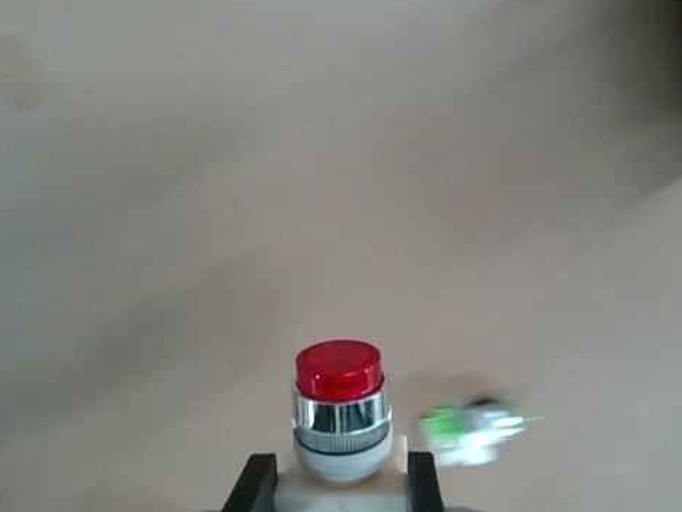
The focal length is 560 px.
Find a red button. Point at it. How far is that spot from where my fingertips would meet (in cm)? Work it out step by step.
Where the fingertips would meet: pixel (341, 484), depth ≈ 16.4 cm
Red button: pixel (338, 371), depth ≈ 14.3 cm
Ahead = object depth − fingertip depth = 14.3 − 16.4 = -2.1 cm
Right of the fingertips ≈ 0.1 cm
Down from the fingertips ≈ -3.7 cm
Total distance = √(ahead² + right² + down²) = √((-2.1)² + 0.1² + (-3.7)²) = 4.3 cm
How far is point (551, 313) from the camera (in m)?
0.404
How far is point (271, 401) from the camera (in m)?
0.372
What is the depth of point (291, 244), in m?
0.330
